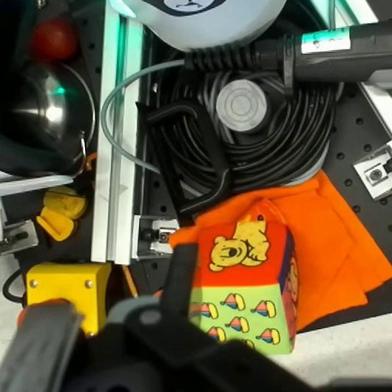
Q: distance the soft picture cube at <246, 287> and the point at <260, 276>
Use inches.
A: 0.6 inches
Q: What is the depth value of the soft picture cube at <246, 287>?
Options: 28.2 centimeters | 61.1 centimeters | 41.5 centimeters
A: 41.5 centimeters
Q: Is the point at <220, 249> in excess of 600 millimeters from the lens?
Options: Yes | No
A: No
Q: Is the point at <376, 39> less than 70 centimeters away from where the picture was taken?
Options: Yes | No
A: Yes
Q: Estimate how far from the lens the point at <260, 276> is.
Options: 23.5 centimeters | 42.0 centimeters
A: 42.0 centimeters
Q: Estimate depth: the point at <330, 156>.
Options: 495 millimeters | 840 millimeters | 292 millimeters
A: 495 millimeters
